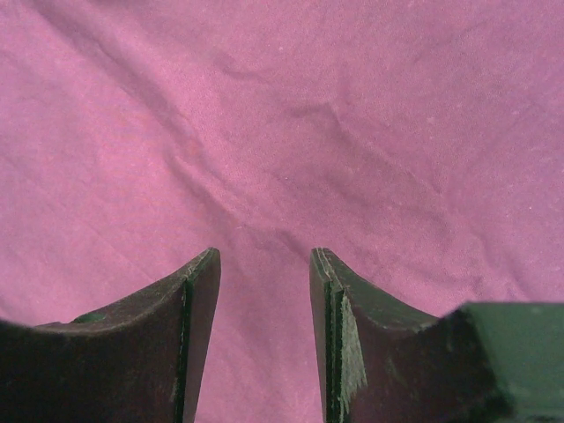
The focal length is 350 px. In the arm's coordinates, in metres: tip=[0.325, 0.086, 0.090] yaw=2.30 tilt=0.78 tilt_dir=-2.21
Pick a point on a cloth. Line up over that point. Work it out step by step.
Cloth: at (382, 132)
Going straight down, the gripper lands at: (289, 227)
Offset right in the picture ≈ 0.055 m
Offset up in the picture ≈ 0.058 m
Picture right, in the arm's axes = (cos(yaw), sin(yaw)) = (cos(2.30), sin(2.30)) = (-0.666, 0.746)
Picture up, in the arm's axes = (-sin(yaw), cos(yaw)) = (-0.746, -0.666)
Move = offset right * picture right + offset up * picture up = 0.055 * (-0.666, 0.746) + 0.058 * (-0.746, -0.666) = (-0.080, 0.002) m
Goal = tip + move = (0.325, 0.086) + (-0.080, 0.002) = (0.245, 0.088) m
Length of the move = sqrt((-0.080)^2 + 0.002^2) = 0.080 m
Lined up already (within 0.02 m)? 0.080 >= 0.02, so no
